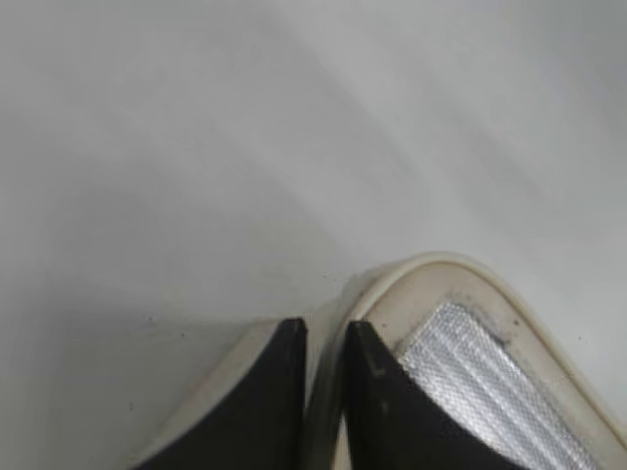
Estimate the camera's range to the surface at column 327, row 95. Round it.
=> Roughly 21 centimetres.
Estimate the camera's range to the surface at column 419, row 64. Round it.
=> Roughly 23 centimetres.
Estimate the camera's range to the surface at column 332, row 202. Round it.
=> Roughly 21 centimetres.
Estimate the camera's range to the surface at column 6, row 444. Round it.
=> Roughly 16 centimetres.
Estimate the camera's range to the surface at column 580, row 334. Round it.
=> Roughly 25 centimetres.
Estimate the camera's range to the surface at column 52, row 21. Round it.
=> Roughly 18 centimetres.
